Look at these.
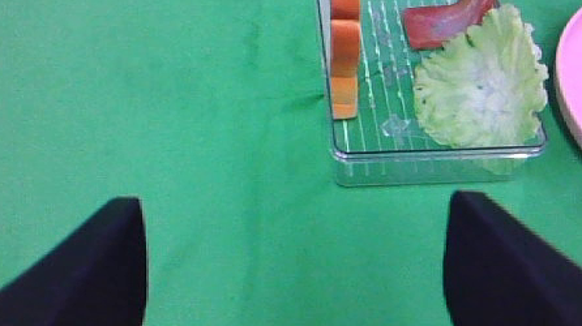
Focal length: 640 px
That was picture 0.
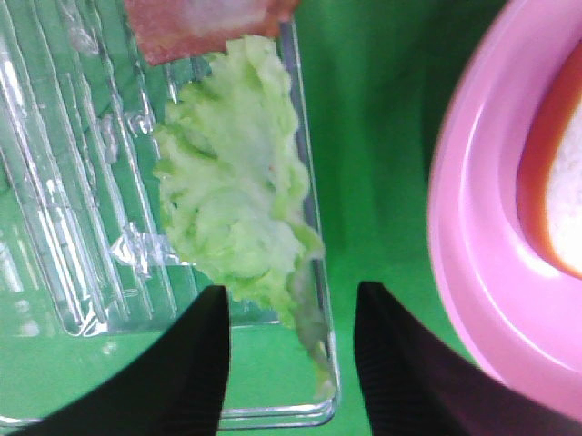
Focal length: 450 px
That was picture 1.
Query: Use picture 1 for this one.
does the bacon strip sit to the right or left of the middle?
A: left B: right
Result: A
